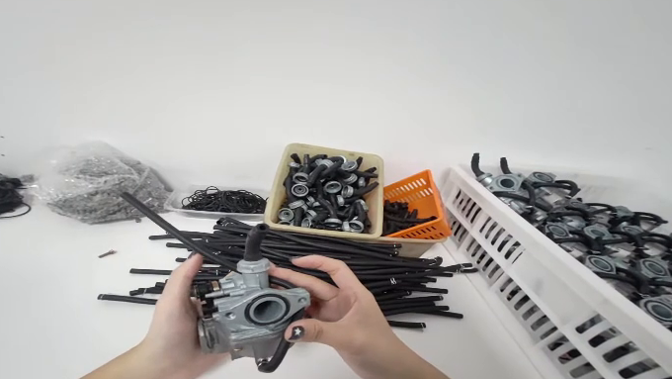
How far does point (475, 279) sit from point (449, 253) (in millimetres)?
67

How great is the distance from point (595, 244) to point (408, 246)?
0.256 meters

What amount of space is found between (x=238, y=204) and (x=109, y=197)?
0.170 m

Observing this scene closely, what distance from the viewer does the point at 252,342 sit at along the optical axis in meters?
0.184

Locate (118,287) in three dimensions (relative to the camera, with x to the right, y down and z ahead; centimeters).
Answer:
(-23.9, 14.1, 31.2)

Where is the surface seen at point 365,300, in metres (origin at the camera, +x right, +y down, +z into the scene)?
(0.023, 0.114, 0.230)

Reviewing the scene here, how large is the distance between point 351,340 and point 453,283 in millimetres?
262

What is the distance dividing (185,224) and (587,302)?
485 mm

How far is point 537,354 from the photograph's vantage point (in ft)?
1.022

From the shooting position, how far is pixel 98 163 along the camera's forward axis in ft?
1.347

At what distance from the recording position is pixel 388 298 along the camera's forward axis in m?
0.360

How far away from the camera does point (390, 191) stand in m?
0.526

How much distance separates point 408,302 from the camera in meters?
0.358

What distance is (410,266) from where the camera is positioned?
38.1 cm

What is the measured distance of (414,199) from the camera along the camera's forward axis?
52.4 cm

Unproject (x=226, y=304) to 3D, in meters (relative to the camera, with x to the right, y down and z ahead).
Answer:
(-0.069, 0.095, 0.179)

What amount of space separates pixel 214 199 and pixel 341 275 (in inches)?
12.55

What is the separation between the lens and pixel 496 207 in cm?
39.9
